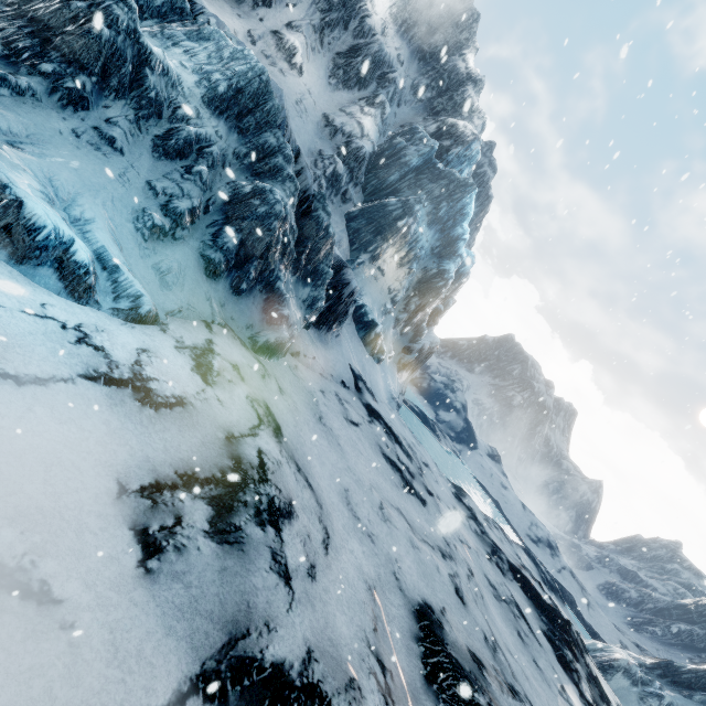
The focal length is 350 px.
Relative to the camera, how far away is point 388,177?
79.8 feet

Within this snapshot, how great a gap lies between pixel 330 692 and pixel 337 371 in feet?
37.9

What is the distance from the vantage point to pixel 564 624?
15.0 metres

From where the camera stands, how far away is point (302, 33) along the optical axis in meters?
20.5

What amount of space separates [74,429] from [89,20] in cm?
767

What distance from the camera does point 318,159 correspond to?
63.3ft

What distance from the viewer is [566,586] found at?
39469 millimetres

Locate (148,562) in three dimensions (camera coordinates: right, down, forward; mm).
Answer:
(-2088, 2133, 3602)

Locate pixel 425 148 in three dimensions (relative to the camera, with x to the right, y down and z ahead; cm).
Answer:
(507, -1435, 2475)

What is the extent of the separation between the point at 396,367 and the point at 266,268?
18074 millimetres

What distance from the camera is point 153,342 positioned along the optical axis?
234 inches

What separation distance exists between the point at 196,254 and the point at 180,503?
19.3 ft

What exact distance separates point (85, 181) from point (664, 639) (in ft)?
253

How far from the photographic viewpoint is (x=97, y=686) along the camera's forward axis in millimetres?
2721

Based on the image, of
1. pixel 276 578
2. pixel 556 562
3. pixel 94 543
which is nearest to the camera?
pixel 94 543

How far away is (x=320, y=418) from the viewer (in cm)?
1032

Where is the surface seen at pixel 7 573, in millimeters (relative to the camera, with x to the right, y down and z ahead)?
(-2723, 1733, 2779)

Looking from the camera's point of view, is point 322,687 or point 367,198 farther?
point 367,198

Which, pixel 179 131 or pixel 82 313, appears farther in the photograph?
pixel 179 131

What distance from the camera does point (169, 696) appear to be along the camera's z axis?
302 centimetres

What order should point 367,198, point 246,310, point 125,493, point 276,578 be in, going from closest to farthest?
point 125,493 < point 276,578 < point 246,310 < point 367,198

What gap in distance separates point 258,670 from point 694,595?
100323mm
